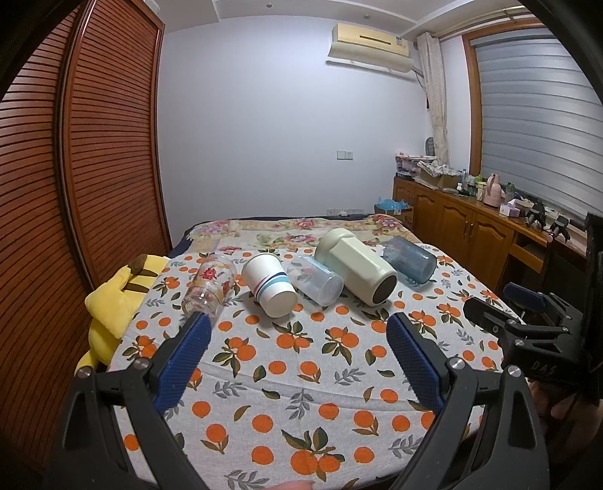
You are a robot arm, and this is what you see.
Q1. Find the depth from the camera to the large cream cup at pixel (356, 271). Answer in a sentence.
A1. The camera sees the large cream cup at pixel (356, 271) at a depth of 34 cm.

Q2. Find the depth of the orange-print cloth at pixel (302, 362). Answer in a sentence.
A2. The camera sees the orange-print cloth at pixel (302, 362) at a depth of 26 cm.

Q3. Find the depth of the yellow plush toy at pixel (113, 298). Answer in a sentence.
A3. The camera sees the yellow plush toy at pixel (113, 298) at a depth of 42 cm.

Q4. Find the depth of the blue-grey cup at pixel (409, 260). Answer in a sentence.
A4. The camera sees the blue-grey cup at pixel (409, 260) at a depth of 41 cm.

